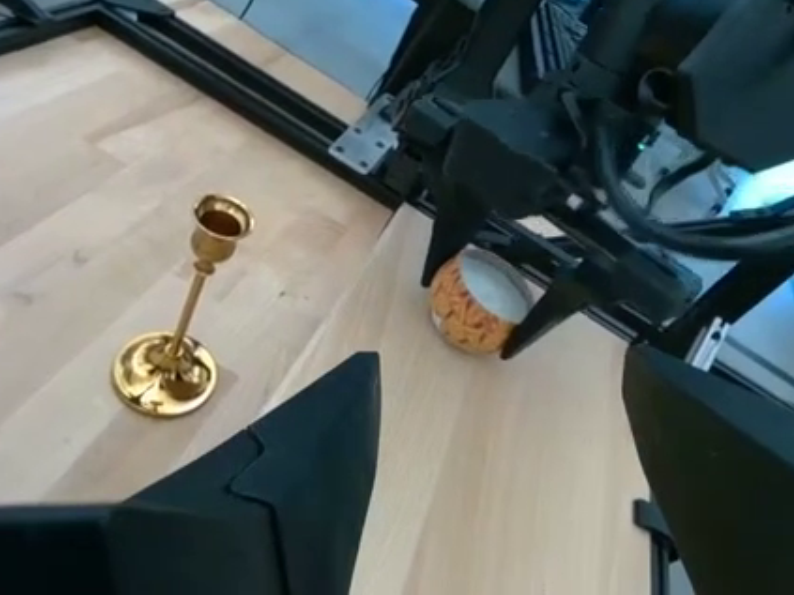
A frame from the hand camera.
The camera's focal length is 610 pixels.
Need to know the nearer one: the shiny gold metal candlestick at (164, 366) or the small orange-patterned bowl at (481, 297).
small orange-patterned bowl

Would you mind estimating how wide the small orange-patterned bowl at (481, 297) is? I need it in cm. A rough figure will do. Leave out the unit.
5

